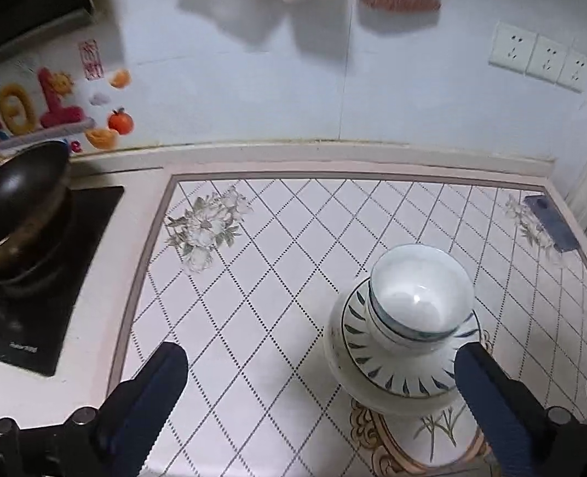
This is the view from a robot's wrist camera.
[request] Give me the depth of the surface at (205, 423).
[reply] 13.3 inches
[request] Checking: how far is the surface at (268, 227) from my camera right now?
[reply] 21.2 inches
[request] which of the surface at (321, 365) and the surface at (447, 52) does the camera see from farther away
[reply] the surface at (447, 52)
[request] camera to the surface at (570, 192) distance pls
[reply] 23.6 inches
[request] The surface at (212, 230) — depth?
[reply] 21.1 inches
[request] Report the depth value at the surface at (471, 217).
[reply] 21.7 inches
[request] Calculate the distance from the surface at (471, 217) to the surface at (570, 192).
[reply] 13.8 inches
